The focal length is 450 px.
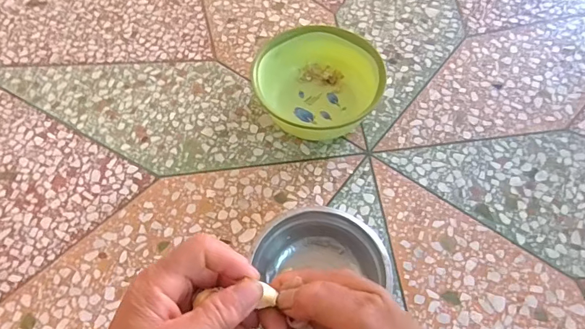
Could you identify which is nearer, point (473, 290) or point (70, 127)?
point (473, 290)

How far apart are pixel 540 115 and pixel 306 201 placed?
1.735ft

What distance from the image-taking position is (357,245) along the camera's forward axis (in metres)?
0.76

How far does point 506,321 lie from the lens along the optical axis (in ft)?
2.42

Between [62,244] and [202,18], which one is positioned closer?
[62,244]

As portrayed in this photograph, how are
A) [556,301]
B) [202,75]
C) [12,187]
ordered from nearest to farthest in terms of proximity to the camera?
[556,301], [12,187], [202,75]

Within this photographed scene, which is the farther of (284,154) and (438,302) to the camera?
(284,154)

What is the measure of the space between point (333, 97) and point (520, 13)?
53.0 cm

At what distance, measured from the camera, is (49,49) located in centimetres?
106.8

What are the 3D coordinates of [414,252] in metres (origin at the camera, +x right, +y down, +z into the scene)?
(0.218, 0.157, 0.802)

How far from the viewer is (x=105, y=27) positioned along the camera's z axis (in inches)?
43.38

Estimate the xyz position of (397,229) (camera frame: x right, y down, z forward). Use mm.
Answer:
(193, 120, 826)

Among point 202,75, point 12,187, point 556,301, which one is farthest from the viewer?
point 202,75

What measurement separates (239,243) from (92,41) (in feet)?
2.10

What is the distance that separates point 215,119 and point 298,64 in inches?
8.55

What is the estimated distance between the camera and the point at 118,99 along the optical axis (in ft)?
3.25

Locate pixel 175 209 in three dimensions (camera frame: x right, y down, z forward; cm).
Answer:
(-22.1, 8.6, 84.8)

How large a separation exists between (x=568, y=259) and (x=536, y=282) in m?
0.08

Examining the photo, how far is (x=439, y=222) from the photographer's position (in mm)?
828

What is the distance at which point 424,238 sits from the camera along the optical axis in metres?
0.81

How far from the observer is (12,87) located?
1.01 metres

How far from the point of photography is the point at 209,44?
3.511 feet

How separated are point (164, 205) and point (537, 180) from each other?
71.8 centimetres
